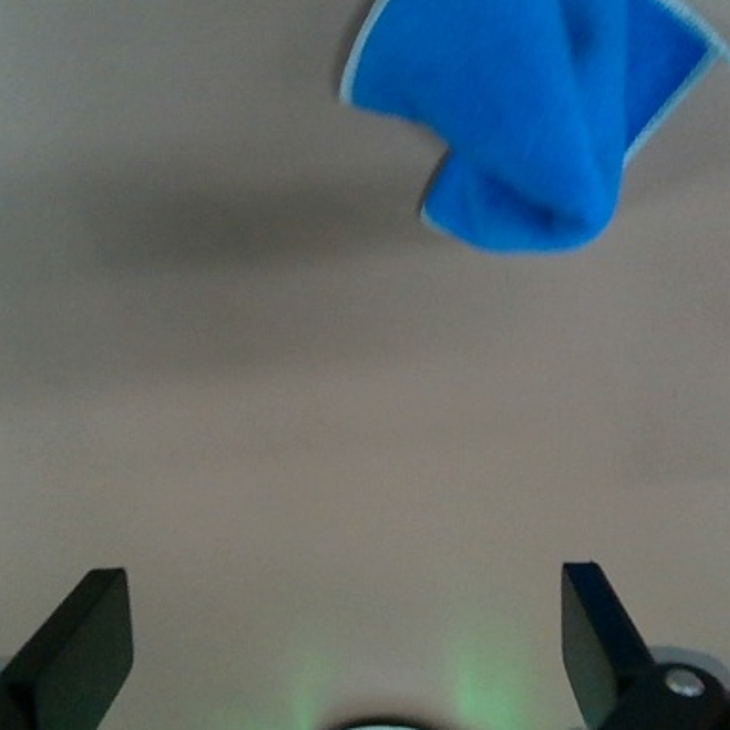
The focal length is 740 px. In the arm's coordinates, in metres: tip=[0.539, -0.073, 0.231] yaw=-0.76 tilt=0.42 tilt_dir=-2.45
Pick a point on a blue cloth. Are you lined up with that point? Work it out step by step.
Blue cloth: at (547, 73)
Spot straight below the gripper: (395, 186)
Error right in the image ≈ 0.058 m
Error up in the image ≈ 0.072 m
Image right, in the arm's axes = (cos(yaw), sin(yaw)) = (cos(-0.76), sin(-0.76)) = (0.725, -0.689)
Image up, in the arm's axes = (-sin(yaw), cos(yaw)) = (0.689, 0.725)
Move = error right * image right + error up * image up = 0.058 * (0.725, -0.689) + 0.072 * (0.689, 0.725) = (0.092, 0.012) m
Goal = tip + move = (0.539, -0.073) + (0.092, 0.012) = (0.631, -0.061) m
Distance to move = sqrt(0.092^2 + 0.012^2) = 0.093 m
Lined up (within 0.02 m)? 0.093 >= 0.02, so no
